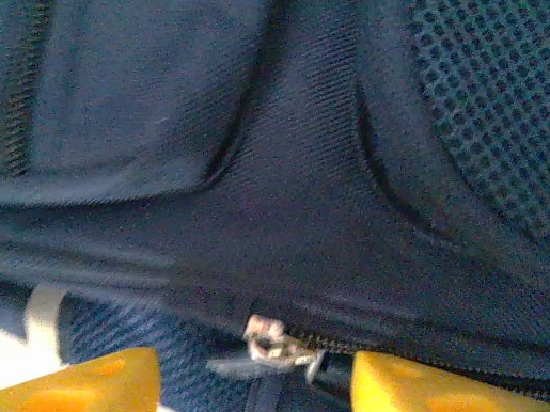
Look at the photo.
(1) distance from camera to the point at column 142, row 409? [mm] Roughly is fine.
Solution: ~80 millimeters
(2) Distance of the metal zip slider seen at column 275, row 343 from the lens? [mm] Roughly is fine.
Solution: ~86 millimeters
(3) Tell me the distance from the camera to the point at column 500, row 227. [mm] Roughly is fine.
Solution: ~81 millimeters
(4) does the point at column 281, row 335 exceed 70 millimeters in distance from the camera
Solution: yes
(5) Please report the distance between the lens and the point at column 497, row 195. [mm] Roughly is fine.
Solution: ~81 millimeters
(6) From the metal zip slider seen at column 275, row 343, how far is the point at column 497, row 195? [mm] Roughly is fine.
Solution: ~52 millimeters
(7) How much distance separates the camera from the point at column 21, row 410? [mm] Roughly is fine.
Solution: ~64 millimeters
(8) Work out which of the point at column 382, row 69 and the point at column 55, row 336 is closer to the camera.
Solution: the point at column 382, row 69
